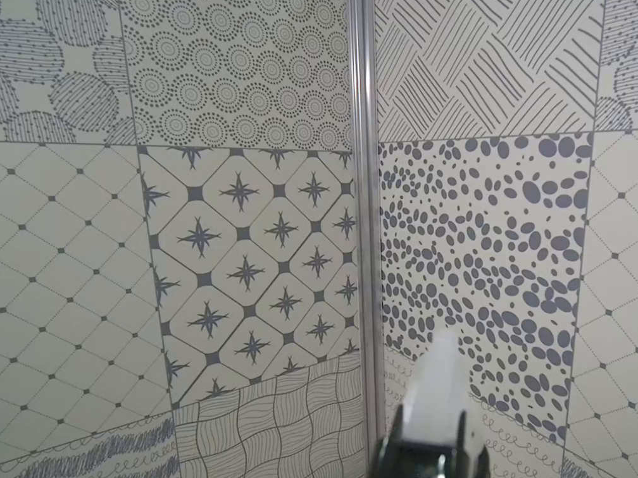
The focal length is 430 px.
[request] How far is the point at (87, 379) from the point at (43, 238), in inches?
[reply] 6.6
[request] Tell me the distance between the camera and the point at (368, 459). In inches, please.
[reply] 32.7
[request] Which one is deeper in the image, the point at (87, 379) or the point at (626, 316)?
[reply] point at (87, 379)
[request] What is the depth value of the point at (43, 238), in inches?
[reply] 22.3
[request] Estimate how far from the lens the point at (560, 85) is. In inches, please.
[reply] 16.1
